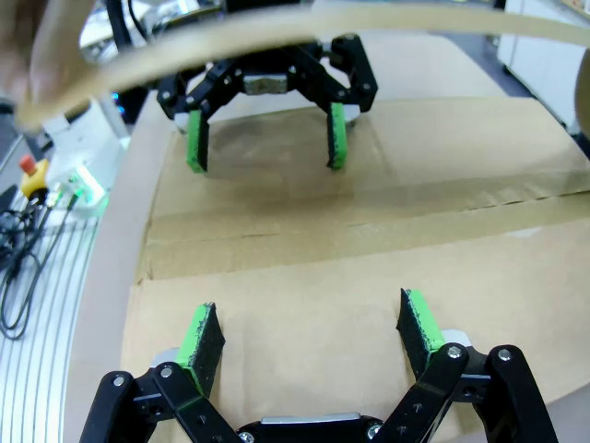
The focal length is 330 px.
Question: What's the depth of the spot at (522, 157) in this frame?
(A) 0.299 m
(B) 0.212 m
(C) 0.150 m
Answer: (B) 0.212 m

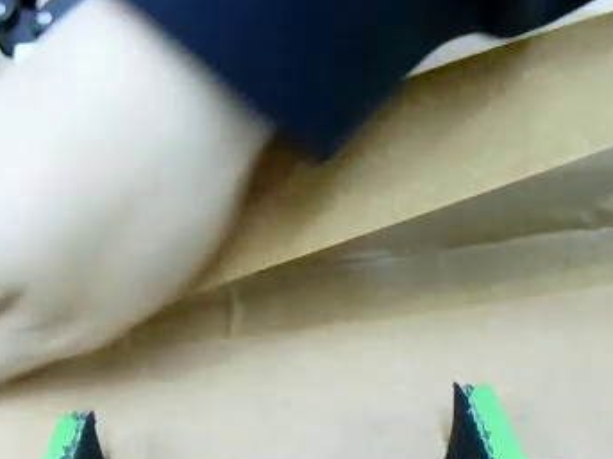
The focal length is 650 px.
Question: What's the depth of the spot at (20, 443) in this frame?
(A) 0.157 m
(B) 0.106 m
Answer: (A) 0.157 m

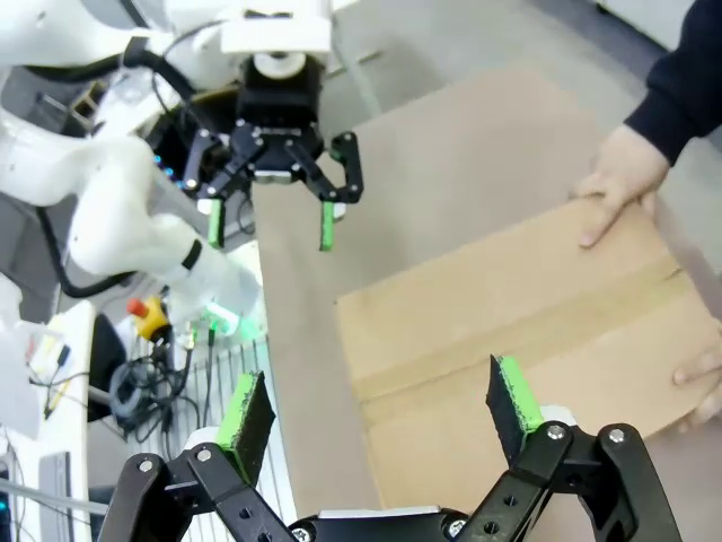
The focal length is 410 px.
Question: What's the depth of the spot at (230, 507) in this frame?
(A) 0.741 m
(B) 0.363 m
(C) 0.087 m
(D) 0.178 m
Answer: (C) 0.087 m

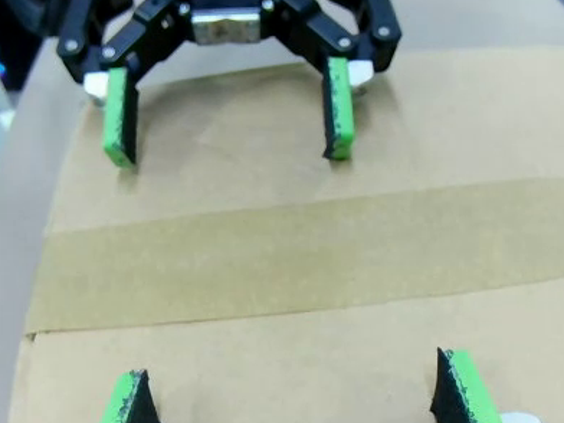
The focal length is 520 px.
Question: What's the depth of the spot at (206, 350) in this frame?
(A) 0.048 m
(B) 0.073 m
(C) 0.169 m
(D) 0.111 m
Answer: (C) 0.169 m

